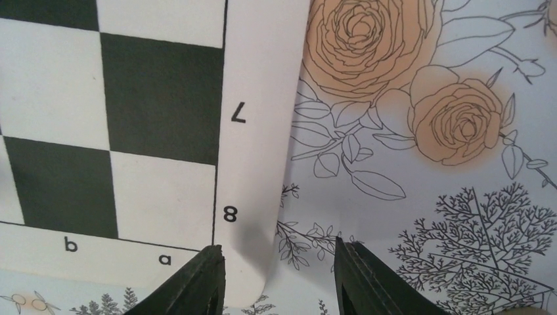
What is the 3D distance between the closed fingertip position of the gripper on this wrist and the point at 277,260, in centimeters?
1.4

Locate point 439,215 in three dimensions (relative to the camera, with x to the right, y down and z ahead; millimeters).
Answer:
(55, 19, 97)

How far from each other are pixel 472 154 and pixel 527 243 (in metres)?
0.043

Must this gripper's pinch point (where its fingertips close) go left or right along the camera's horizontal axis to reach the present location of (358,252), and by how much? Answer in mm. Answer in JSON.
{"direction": "right", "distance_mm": 21}

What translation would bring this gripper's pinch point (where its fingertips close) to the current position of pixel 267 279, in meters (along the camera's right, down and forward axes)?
(-0.007, 0.014, 0.017)

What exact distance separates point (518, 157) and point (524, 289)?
5.6 centimetres

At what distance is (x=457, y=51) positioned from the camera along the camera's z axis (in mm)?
79

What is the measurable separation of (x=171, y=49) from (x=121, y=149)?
3.8cm

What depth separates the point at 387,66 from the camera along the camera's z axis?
0.081m

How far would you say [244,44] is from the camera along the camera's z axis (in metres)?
0.080

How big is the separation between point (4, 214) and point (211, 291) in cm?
9.2

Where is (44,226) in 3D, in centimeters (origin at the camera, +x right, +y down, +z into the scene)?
(-9.1, 2.6, 10.8)

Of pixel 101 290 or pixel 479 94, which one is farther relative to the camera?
pixel 101 290

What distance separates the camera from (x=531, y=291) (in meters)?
0.106

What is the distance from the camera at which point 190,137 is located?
91 mm

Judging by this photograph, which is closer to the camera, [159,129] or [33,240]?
[159,129]

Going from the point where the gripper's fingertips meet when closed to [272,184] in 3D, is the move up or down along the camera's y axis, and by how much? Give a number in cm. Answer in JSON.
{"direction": "up", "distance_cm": 2.6}

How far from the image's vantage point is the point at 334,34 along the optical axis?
0.079 m

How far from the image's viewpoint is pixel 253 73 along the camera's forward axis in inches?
3.26

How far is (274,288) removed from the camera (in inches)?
4.48

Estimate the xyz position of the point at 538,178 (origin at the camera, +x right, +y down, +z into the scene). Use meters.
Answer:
(0.084, 0.006, 0.090)

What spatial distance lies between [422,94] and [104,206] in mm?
115

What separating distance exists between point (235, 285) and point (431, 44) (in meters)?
0.108

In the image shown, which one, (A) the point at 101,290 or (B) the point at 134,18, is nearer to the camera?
(B) the point at 134,18

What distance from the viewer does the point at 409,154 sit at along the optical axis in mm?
90
